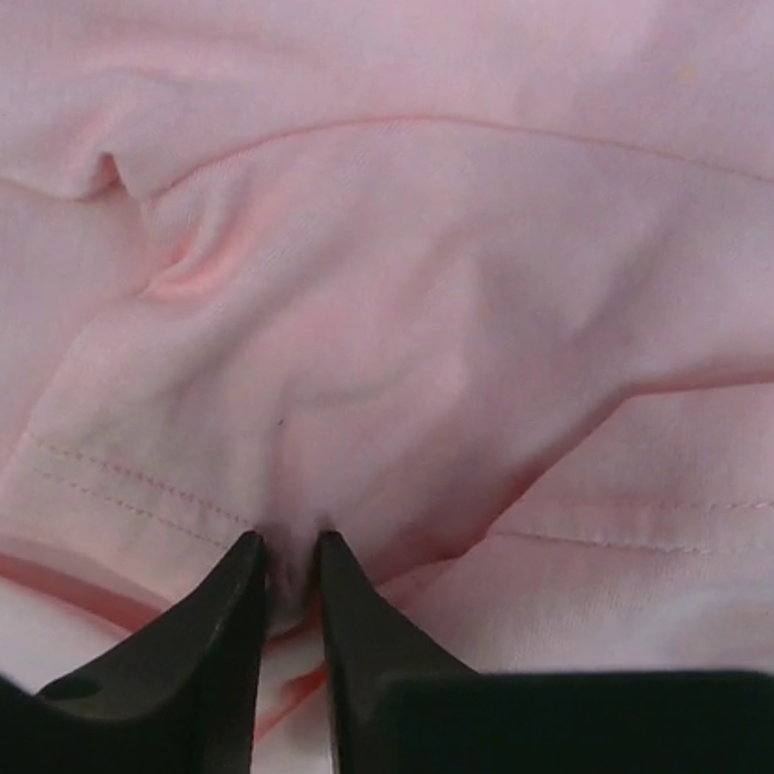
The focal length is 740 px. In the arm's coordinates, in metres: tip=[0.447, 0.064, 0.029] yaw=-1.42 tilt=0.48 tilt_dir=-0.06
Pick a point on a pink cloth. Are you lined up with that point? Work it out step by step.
Pink cloth: pixel (519, 293)
Spot straight below the gripper: (291, 548)
Error right in the picture ≈ 0.036 m
Error up in the picture ≈ 0.053 m
Picture right, in the arm's axes = (cos(yaw), sin(yaw)) = (cos(-1.42), sin(-1.42)) = (0.150, -0.989)
Picture up, in the arm's axes = (-sin(yaw), cos(yaw)) = (0.989, 0.150)
Move = error right * picture right + error up * picture up = 0.036 * (0.150, -0.989) + 0.053 * (0.989, 0.150) = (0.058, -0.028) m
New position = tip + move = (0.447, 0.064) + (0.058, -0.028) = (0.505, 0.036) m
Length of the move = sqrt(0.058^2 + (-0.028)^2) = 0.064 m
Lined up (within 0.02 m)? 0.064 >= 0.02, so no
